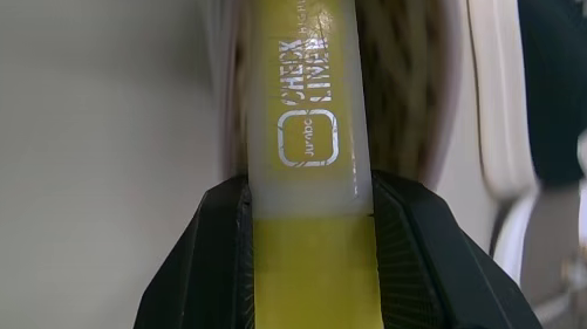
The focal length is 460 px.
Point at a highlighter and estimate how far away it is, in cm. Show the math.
Position in the image: (306, 91)
Opposite edges: (248, 145), (367, 141)
Apparent size = √((367 - 248)² + (145 - 141)²) = 119 px
Physical size ≈ 2.4 cm
Distance from the camera = focal length × physical size / apparent size = 460 × 2.4 / 119 = 9.3 cm
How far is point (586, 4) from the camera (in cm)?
34.6
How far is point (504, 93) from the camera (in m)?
0.368
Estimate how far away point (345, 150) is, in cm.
9.3
